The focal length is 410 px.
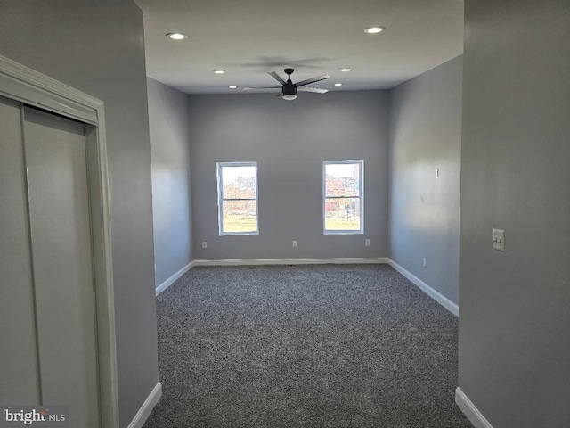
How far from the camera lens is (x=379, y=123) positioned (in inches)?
285

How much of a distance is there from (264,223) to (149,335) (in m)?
4.64

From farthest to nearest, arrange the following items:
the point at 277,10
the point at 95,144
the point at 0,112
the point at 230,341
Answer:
the point at 230,341 > the point at 277,10 > the point at 95,144 > the point at 0,112

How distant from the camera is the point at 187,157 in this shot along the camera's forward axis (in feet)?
23.5

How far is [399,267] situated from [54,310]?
573cm

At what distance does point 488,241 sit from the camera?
93.5 inches

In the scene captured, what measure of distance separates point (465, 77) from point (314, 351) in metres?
2.54

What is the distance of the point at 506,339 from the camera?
2193 mm

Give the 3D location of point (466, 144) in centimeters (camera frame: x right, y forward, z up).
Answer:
(116, 264, 45)

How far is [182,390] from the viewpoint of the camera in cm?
310

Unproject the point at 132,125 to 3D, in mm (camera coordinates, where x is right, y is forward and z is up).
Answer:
(-954, 2578, 553)

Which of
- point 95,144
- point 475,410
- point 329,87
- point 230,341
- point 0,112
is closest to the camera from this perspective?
point 0,112

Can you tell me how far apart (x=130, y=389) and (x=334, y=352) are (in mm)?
1838

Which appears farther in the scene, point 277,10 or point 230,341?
point 230,341

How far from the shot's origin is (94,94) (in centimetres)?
209

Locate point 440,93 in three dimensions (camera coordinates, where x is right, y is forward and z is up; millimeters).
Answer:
(1931, 5129, 1499)

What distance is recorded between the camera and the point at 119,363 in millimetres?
2369

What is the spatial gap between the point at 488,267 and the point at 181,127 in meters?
5.56

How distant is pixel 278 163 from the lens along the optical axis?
7316mm

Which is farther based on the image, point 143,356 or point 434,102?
point 434,102

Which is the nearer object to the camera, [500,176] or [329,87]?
[500,176]

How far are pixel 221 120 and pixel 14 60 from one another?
589 cm

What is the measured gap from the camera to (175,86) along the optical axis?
21.0 feet
